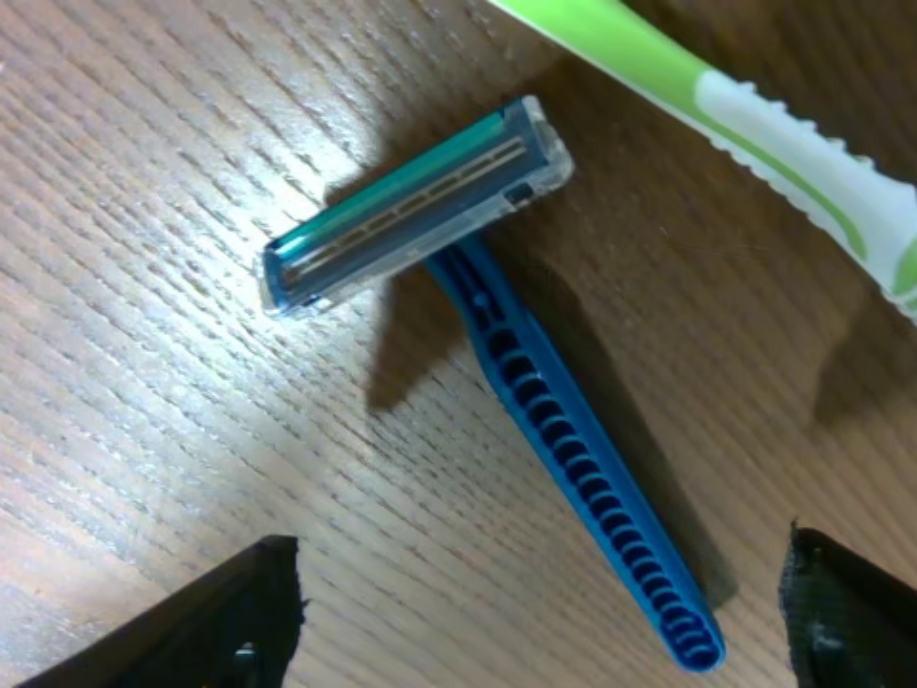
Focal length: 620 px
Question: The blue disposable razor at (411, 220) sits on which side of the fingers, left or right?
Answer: The answer is left.

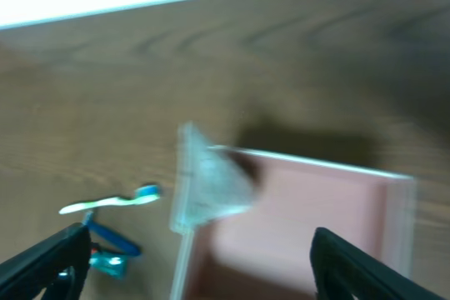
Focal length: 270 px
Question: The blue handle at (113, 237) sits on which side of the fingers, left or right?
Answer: The answer is left.

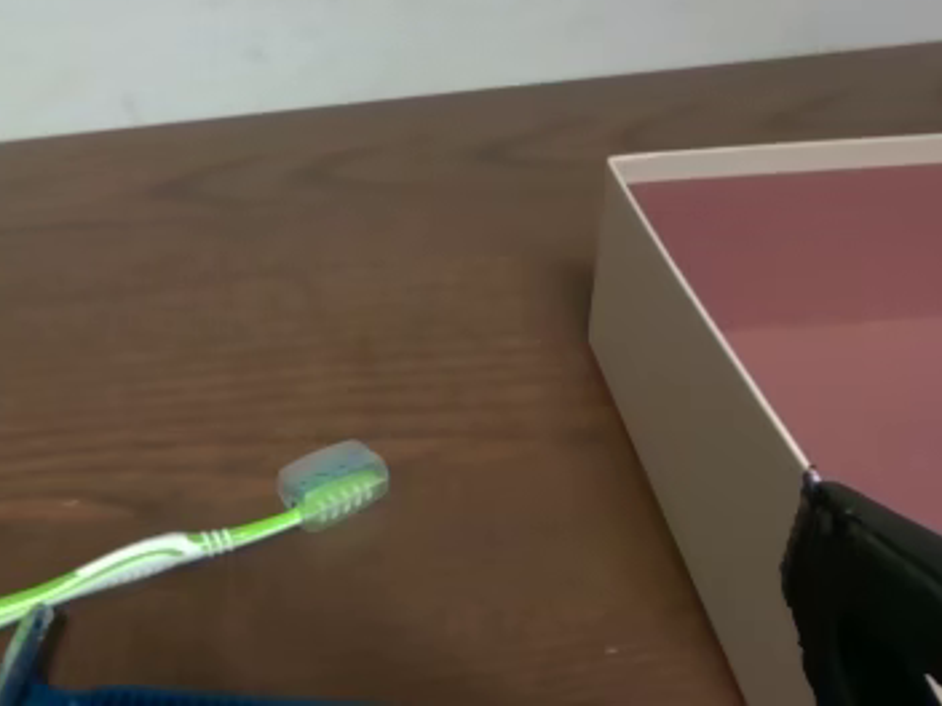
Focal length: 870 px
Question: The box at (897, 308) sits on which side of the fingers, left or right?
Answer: The answer is right.

